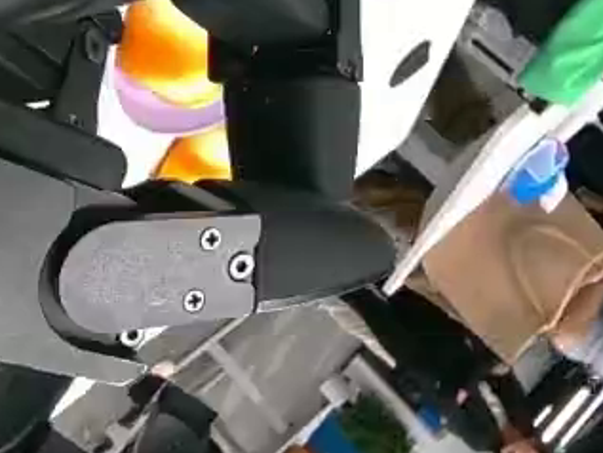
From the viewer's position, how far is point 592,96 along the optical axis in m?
1.454

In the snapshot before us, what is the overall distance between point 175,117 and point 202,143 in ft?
0.183

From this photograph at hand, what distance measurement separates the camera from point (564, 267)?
1.350 m

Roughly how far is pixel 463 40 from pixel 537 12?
12.3cm

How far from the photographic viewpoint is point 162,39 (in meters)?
0.317

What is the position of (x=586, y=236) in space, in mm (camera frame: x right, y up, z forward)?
(503, -16, 1366)

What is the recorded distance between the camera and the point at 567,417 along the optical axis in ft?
17.281

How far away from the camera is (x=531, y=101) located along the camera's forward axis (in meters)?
0.947

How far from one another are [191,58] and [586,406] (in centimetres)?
543.0

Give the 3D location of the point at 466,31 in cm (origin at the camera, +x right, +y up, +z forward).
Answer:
(21.3, 25.3, 96.3)

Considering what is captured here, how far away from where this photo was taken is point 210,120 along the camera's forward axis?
0.428 metres

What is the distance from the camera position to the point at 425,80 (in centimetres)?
78.3

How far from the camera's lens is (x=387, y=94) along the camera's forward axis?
0.725 meters

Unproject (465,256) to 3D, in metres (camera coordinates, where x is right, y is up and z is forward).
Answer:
(0.291, -0.050, 1.380)

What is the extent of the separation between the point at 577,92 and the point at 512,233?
49.9cm

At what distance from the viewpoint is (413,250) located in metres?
1.316
